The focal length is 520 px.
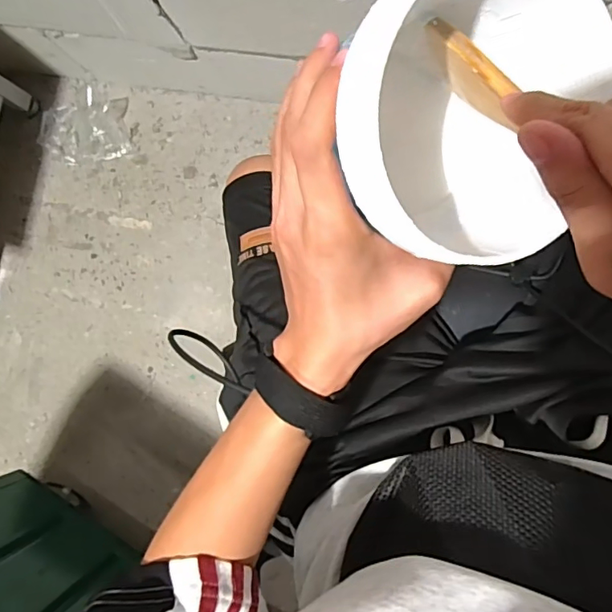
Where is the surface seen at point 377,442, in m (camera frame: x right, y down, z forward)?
(0.058, 0.111, 0.429)

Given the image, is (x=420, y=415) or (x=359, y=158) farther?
(x=420, y=415)

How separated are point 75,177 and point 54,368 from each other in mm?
384

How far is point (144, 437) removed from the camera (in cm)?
101.5

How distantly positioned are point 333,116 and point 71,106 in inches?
39.88

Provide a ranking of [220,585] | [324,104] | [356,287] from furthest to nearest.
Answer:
[220,585] → [356,287] → [324,104]

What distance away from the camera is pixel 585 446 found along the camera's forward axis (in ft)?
1.342

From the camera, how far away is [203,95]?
1.015 metres

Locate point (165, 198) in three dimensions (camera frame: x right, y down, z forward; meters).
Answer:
(-0.279, -0.214, 1.016)

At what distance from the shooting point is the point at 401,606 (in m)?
0.272

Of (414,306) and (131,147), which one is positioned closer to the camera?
(414,306)

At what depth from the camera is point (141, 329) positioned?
1001 millimetres

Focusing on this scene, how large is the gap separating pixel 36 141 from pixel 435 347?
0.934m

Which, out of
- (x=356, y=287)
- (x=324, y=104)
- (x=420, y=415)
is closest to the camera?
(x=324, y=104)

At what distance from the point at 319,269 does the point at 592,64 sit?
156 millimetres

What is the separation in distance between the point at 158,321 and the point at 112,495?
0.341 metres

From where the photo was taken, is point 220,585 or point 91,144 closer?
point 220,585

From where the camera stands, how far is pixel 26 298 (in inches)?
40.03

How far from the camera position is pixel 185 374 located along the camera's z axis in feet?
3.342

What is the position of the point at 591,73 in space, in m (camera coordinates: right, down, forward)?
(0.131, -0.107, 0.236)

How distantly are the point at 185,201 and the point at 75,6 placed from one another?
1.195 feet

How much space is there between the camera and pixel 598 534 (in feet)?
1.047

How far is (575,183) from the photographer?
6.82 inches
